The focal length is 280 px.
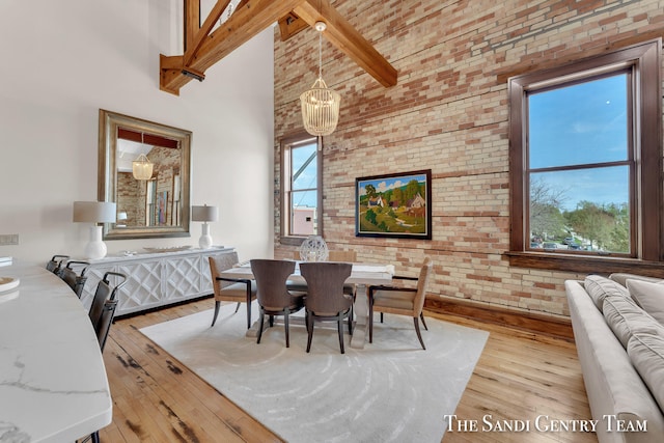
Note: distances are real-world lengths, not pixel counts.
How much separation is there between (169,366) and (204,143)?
3.61 metres

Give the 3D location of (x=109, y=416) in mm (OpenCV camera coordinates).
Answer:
(-490, 429, 619)

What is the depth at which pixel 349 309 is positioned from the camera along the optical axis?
284 cm

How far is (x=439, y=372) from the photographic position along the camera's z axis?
7.70ft

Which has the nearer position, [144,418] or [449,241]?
[144,418]

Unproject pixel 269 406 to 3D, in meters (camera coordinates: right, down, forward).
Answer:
(-0.43, 1.27, 1.94)

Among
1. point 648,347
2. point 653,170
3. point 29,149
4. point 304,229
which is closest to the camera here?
point 648,347

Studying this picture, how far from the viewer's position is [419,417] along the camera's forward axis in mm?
1832

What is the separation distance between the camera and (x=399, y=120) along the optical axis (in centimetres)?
425

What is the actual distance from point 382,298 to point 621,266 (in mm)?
2318

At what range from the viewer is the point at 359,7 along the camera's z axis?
4.73 m

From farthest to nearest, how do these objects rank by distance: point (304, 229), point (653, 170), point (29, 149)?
point (304, 229) > point (29, 149) > point (653, 170)

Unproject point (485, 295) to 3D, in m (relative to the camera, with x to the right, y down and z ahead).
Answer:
(1.92, 0.92, 3.52)

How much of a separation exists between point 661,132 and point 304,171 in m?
4.77

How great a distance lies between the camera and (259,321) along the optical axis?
298cm

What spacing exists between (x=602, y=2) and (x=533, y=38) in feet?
1.92

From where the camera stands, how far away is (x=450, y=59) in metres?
3.79

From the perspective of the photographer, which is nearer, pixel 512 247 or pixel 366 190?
pixel 512 247

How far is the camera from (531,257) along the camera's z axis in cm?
318

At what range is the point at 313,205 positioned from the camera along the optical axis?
552cm

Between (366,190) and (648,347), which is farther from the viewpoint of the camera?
(366,190)

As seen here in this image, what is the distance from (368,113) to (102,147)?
384 cm

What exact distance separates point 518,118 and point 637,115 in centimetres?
98
